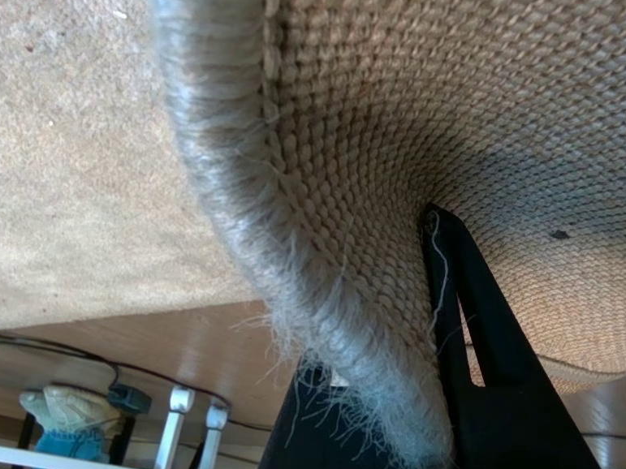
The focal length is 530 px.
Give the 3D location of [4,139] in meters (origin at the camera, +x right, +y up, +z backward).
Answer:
(-0.173, 0.053, -0.312)

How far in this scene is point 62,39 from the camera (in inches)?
9.23

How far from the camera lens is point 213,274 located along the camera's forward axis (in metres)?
0.466

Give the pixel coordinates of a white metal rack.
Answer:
[30,456]

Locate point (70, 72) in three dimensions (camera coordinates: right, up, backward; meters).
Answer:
(-0.111, 0.074, -0.252)

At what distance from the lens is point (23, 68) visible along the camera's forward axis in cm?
25.4

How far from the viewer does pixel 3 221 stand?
417 mm

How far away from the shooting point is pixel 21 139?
1.015 ft

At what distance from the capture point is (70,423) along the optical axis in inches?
45.82

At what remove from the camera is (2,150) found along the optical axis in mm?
323

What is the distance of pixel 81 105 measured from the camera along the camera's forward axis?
0.898 ft
